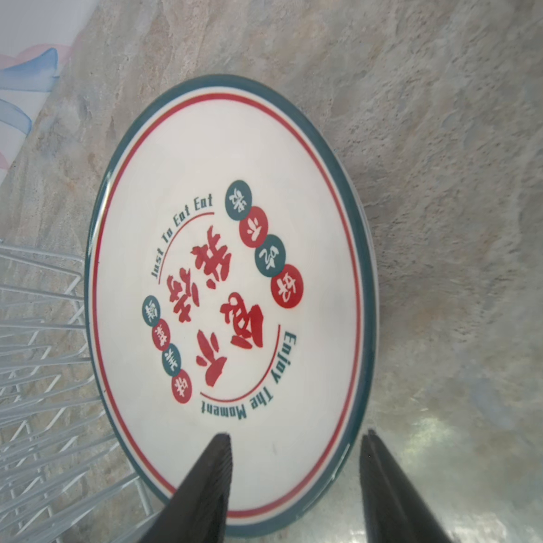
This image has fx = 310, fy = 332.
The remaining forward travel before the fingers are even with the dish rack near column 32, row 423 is 19 cm.
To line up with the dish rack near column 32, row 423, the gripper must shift left.
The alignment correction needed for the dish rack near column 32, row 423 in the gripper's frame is 30 cm left and 22 cm down.
